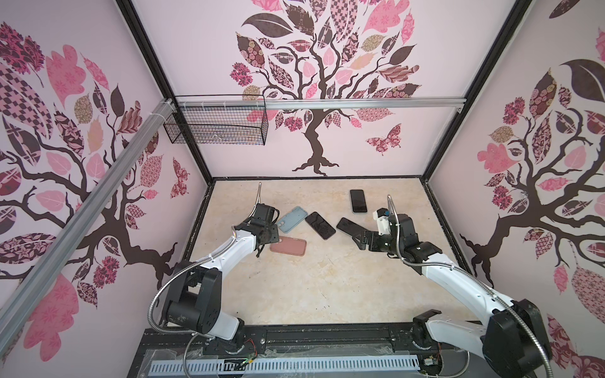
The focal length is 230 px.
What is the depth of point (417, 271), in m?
0.608
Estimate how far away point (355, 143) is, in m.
1.141
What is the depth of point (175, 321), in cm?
44.3
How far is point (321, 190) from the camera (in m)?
1.196
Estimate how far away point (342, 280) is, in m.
0.887
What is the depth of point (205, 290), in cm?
43.8
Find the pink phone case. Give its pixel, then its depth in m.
(358, 204), 1.140 m
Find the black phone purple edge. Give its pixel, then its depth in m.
(325, 232), 1.001 m
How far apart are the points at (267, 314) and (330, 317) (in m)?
0.221
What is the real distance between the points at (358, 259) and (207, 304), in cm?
63.9
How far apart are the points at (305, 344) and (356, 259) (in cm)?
36.1
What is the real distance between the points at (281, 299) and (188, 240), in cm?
52.7
